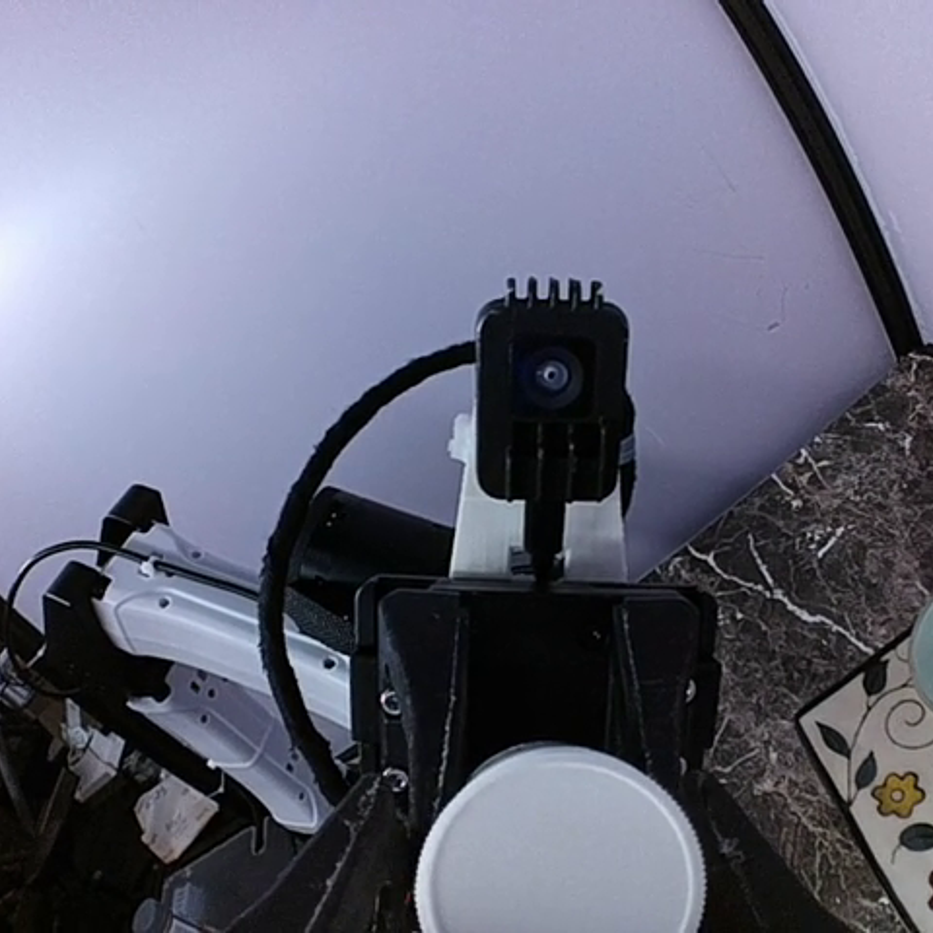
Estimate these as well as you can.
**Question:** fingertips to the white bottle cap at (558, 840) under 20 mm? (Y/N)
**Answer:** N

